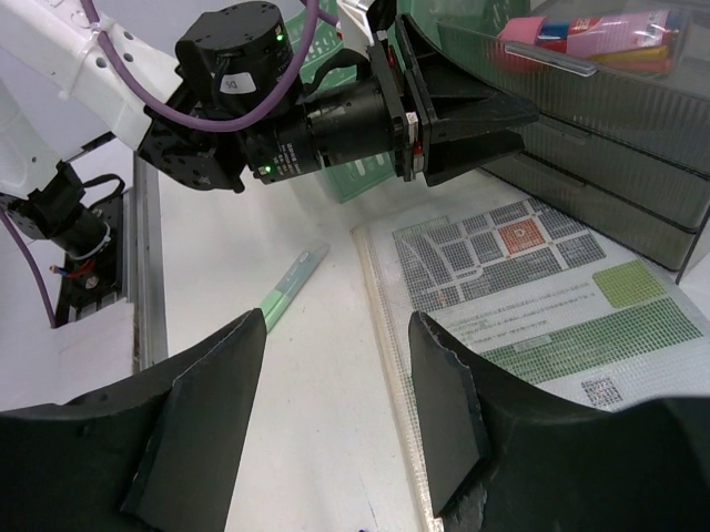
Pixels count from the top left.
Prompt: How long would a straight line from the green highlighter near column 291, row 286 to the sleeve near column 533, row 289 be?
Response: 9.2 inches.

Prompt: Give the range difference of the green highlighter near column 291, row 286 relative to the surface at column 615, row 34.
Response: 6.1 inches.

Prompt: Need to know the nearer one: the surface at column 347, row 159 or the surface at column 343, row 381.
Response: The surface at column 347, row 159.

Prompt: farther from camera: the surface at column 561, row 145 than the surface at column 19, row 201? Write 1 for yes and 0 for no.
Response: 0

